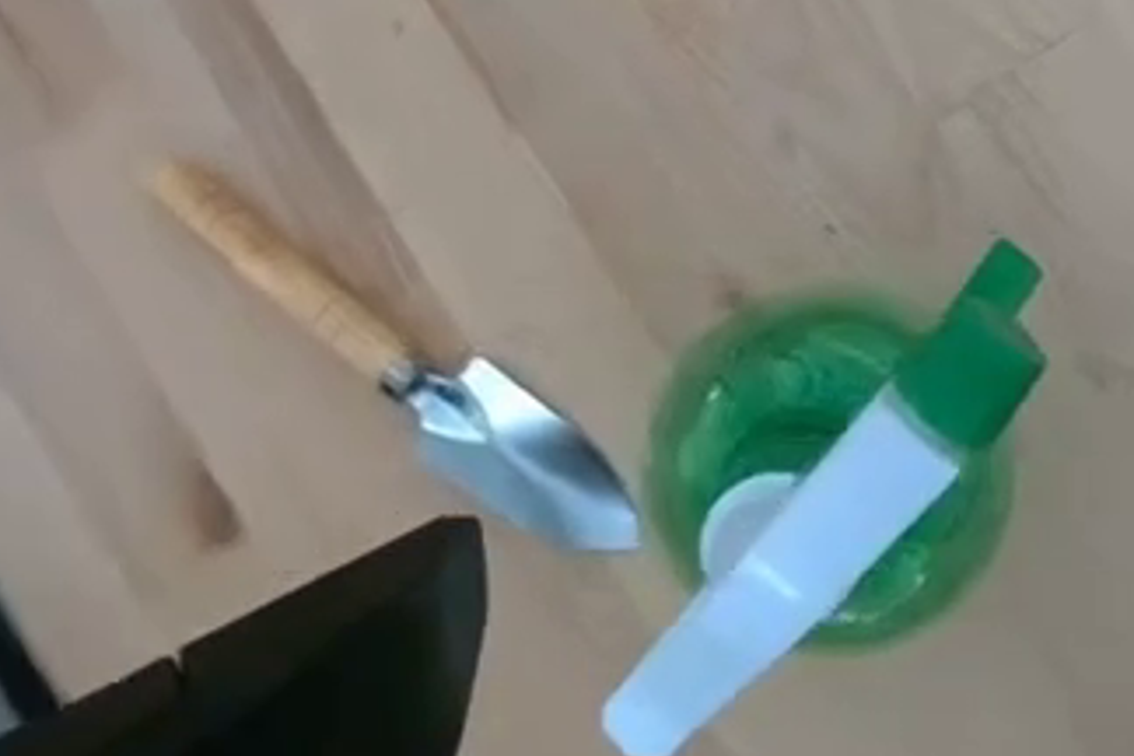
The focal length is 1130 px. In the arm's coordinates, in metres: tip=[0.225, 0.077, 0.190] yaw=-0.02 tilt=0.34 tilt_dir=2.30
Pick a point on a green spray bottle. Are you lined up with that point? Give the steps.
Green spray bottle: at (824, 502)
Going straight down, the gripper lands at: (900, 460)
Gap right in the image: about -0.012 m
Gap up in the image: about -0.007 m
Image right, in the arm's axes = (cos(yaw), sin(yaw)) = (cos(-0.02), sin(-0.02)) = (1.000, -0.020)
Image up, in the arm's axes = (-sin(yaw), cos(yaw)) = (0.020, 1.000)
Move = gap right * image right + gap up * image up = -0.012 * (1.000, -0.020) + (-0.007) * (0.020, 1.000) = (-0.012, -0.007) m
Target = tip + move = (0.225, 0.077) + (-0.012, -0.007) = (0.213, 0.070) m
Length of the move = sqrt((-0.012)^2 + (-0.007)^2) = 0.014 m
Lined up (within 0.02 m)? 0.014 < 0.02, so yes
